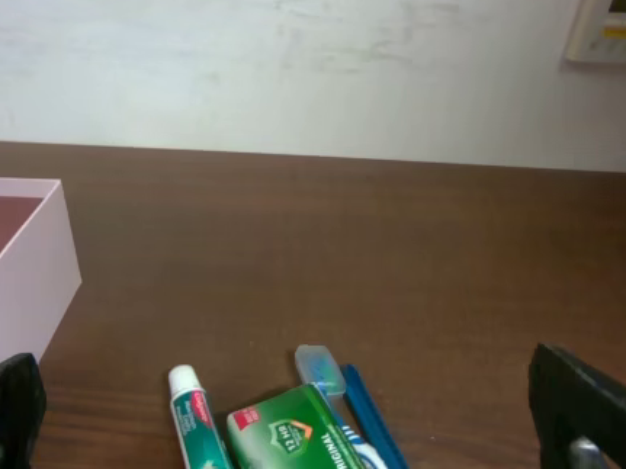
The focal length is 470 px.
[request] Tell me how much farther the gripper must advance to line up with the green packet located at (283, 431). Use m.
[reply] 0.099 m
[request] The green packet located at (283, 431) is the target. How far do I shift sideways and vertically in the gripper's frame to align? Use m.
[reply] 0.007 m right, then 0.134 m down
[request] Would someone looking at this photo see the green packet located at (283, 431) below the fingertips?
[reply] yes
